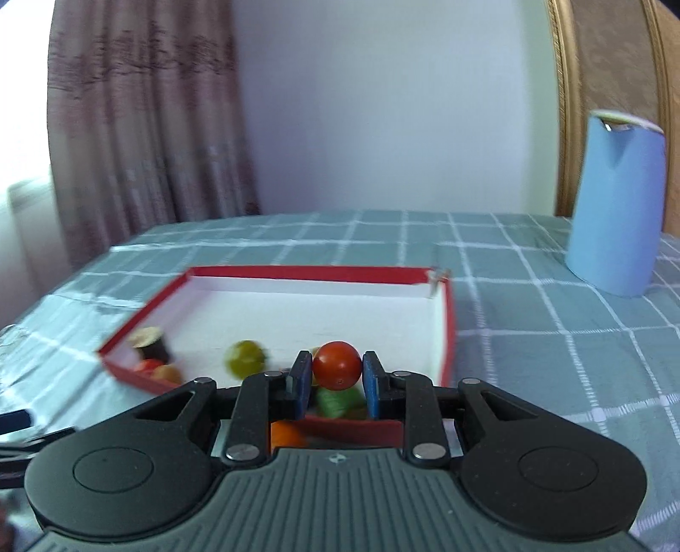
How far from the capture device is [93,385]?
24.9 centimetres

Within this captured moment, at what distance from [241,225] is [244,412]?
633 millimetres

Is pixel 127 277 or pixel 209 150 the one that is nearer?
pixel 127 277

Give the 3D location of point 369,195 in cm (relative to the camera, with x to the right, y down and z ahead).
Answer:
(12.6, -32.6, 116.2)

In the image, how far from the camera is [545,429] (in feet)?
0.182

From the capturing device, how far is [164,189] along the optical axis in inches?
39.01

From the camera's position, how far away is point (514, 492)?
0.040 metres

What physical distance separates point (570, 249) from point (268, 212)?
1.264 metres

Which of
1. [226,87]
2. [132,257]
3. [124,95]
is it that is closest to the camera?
[132,257]

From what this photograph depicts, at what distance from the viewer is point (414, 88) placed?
2.938ft

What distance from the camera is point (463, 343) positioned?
0.894 ft

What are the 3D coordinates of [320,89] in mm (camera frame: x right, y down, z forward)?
(-59, -727, 1038)

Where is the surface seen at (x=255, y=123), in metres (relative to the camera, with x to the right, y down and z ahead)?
(-0.351, -0.692, 1.228)

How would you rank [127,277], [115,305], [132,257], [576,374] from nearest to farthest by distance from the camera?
[576,374], [115,305], [127,277], [132,257]

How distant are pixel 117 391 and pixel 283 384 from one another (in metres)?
0.258

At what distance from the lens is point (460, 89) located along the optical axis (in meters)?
0.826

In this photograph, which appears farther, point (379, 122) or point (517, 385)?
point (379, 122)

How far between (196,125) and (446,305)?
48.63 inches

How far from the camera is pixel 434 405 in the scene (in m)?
0.075

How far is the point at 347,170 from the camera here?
115.4 centimetres

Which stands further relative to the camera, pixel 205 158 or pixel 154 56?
pixel 205 158

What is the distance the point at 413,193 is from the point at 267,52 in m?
0.843

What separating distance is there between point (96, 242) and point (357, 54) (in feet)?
3.625
